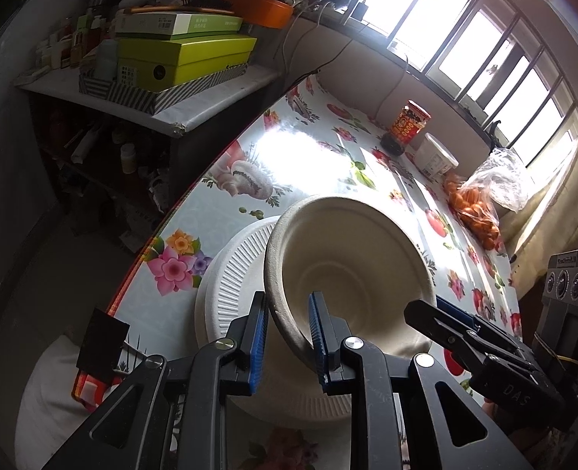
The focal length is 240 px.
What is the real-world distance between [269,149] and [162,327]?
0.252 metres

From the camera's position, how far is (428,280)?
0.157 metres

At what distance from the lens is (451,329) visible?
0.356 ft

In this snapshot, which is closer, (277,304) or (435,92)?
(277,304)

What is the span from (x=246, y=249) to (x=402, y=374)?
0.139m

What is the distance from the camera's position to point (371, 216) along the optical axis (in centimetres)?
17.4

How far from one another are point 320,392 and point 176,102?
1.368ft

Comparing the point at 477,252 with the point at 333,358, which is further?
the point at 477,252

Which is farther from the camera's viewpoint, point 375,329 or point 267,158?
point 267,158

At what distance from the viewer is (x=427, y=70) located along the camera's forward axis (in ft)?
1.577

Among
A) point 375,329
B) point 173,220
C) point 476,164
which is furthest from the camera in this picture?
point 476,164

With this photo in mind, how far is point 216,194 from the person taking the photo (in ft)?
0.731

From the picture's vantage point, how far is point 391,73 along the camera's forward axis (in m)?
0.519

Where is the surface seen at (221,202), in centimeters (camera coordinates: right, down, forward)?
(-6.6, -3.2, 22.2)

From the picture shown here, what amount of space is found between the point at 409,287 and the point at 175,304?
0.593ft

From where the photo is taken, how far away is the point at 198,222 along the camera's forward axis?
0.199 m

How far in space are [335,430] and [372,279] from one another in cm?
13.3

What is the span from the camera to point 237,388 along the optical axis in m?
0.065

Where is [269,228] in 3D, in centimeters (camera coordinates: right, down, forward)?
(-1.6, -0.5, 19.6)

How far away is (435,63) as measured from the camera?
497mm

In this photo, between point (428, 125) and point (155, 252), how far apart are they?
78.4cm

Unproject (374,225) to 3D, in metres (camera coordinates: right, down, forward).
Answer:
(0.067, -0.008, 0.176)

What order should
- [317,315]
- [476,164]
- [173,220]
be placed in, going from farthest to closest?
[476,164] > [173,220] > [317,315]
